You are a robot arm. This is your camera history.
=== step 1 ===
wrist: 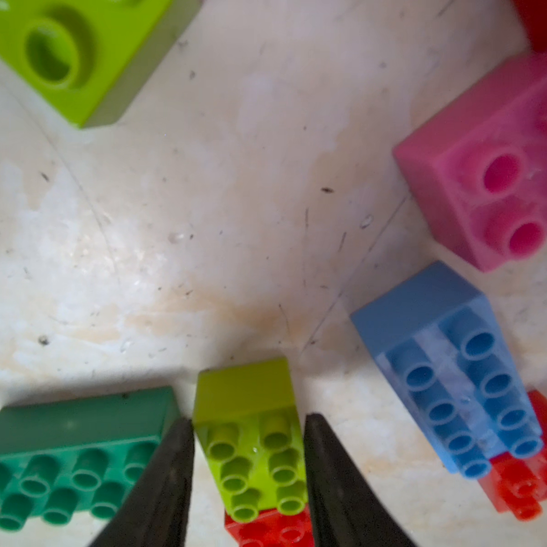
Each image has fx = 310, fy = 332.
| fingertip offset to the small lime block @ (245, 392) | left by 0.0 cm, up by 1.3 cm, forward by 0.7 cm |
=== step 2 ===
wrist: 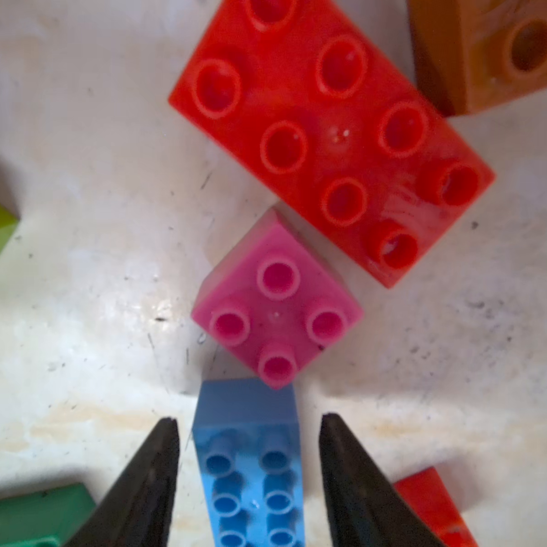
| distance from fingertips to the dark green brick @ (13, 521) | 10.0 cm |
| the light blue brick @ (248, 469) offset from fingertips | right by 0.0 cm, down by 0.1 cm, back by 0.7 cm |
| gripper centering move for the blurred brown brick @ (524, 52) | right by 5.2 cm, up by 9.6 cm |
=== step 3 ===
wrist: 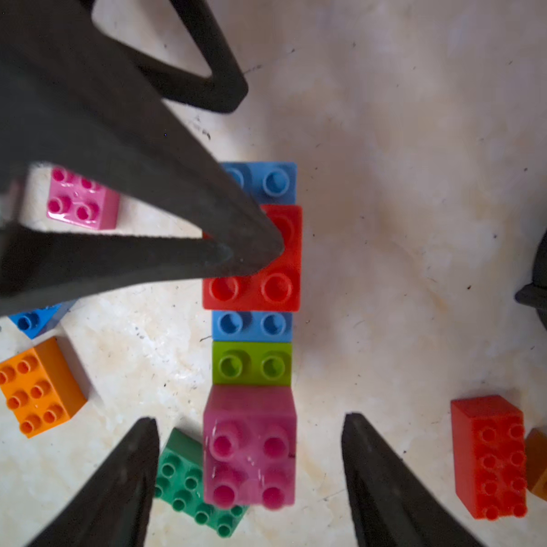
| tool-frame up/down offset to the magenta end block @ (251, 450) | down by 0.5 cm |
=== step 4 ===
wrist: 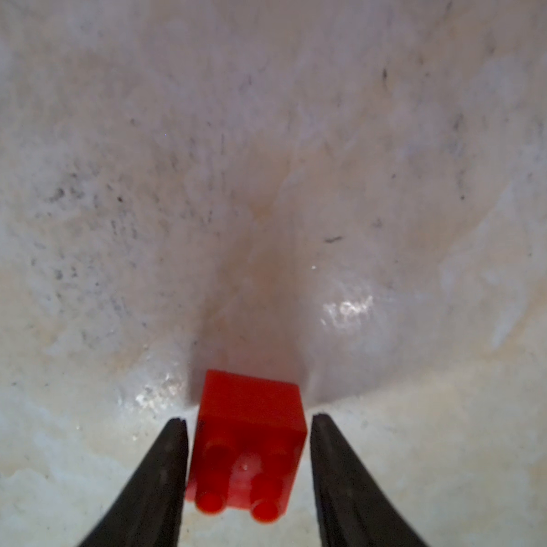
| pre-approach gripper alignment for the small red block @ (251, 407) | right by 0.1 cm, up by 1.4 cm |
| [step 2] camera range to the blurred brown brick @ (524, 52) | 5.7 cm |
